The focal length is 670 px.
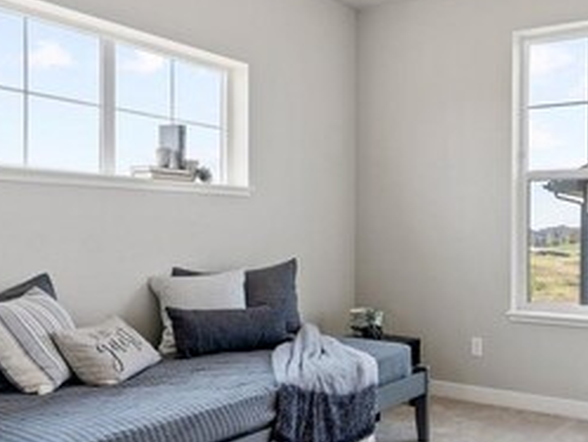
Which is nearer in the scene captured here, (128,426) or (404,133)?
(128,426)

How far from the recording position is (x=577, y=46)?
402 cm

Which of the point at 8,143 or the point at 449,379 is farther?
the point at 449,379

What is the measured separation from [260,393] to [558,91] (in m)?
2.72

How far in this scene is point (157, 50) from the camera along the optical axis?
3.94m

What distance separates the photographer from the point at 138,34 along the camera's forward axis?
3.75m

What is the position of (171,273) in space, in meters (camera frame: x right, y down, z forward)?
(-0.60, 0.29, 3.77)

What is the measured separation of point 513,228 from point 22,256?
266 centimetres

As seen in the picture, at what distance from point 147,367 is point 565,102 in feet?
9.36

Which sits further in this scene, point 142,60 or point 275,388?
point 142,60

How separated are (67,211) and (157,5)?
46.0 inches

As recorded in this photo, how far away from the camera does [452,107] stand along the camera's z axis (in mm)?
4463

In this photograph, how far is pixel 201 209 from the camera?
13.0ft

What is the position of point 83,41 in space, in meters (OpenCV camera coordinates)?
(-0.93, -0.82, 3.67)

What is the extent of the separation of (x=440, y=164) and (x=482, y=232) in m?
0.57

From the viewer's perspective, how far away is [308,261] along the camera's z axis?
4574mm

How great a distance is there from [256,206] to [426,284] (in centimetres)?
125

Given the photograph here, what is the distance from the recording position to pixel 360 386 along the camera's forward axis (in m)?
2.86

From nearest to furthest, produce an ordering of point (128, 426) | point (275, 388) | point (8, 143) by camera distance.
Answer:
point (128, 426) < point (275, 388) < point (8, 143)

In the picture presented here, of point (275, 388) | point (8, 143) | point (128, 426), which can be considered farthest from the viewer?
point (8, 143)

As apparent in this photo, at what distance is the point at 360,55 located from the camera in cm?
501

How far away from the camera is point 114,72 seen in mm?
3762

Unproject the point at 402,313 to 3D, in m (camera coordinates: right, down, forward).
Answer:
(0.77, 0.65, 4.64)
